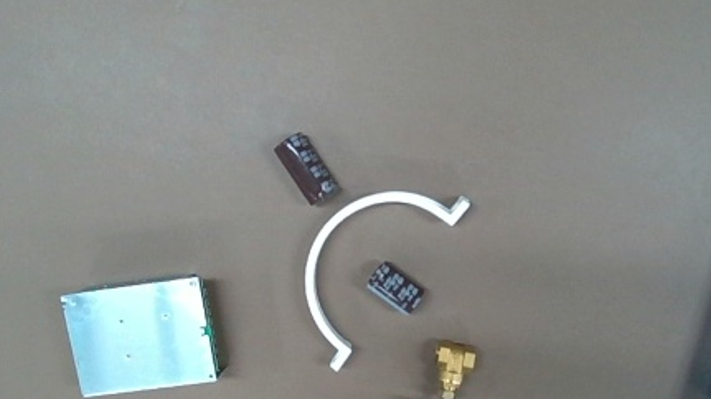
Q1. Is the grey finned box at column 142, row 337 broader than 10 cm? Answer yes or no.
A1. Yes.

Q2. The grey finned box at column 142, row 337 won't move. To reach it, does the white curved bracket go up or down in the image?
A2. Down.

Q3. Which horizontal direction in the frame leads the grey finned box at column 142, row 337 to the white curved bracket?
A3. Right.

